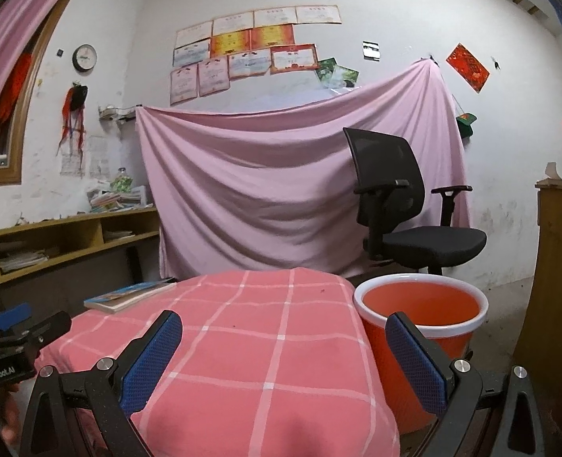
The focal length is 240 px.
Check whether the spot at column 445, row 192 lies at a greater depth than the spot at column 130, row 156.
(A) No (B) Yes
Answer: (A) No
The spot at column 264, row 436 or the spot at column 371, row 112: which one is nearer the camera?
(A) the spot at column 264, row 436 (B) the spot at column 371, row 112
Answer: (A) the spot at column 264, row 436
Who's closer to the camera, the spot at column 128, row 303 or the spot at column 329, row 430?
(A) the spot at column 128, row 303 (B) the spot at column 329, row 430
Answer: (B) the spot at column 329, row 430
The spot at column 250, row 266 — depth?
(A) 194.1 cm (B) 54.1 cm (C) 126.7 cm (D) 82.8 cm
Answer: (C) 126.7 cm
